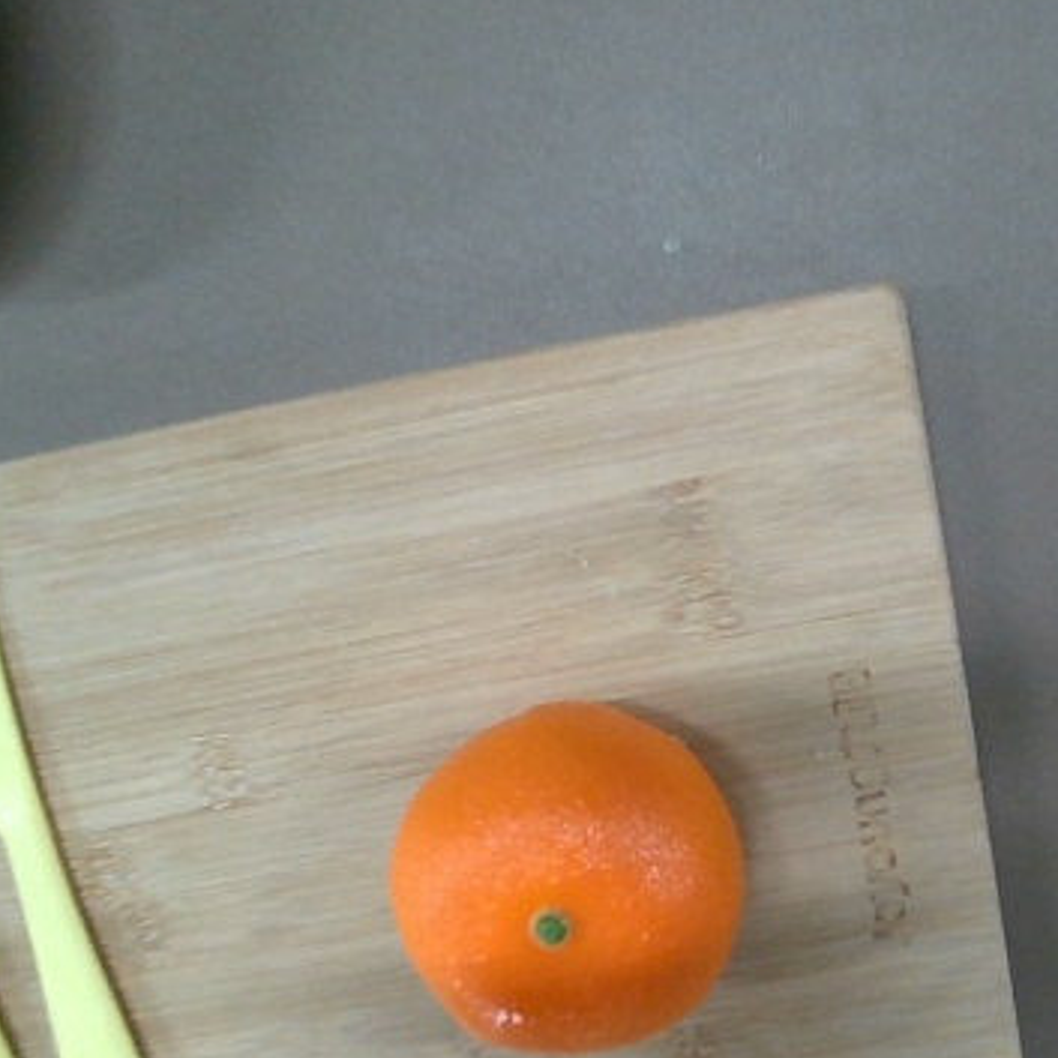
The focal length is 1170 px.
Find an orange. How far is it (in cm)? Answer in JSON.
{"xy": [567, 864], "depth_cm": 22.7}
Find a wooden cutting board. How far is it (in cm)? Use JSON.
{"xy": [268, 609], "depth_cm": 27.4}
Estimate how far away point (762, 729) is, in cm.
27.7
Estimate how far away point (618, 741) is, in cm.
24.4
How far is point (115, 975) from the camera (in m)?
0.291
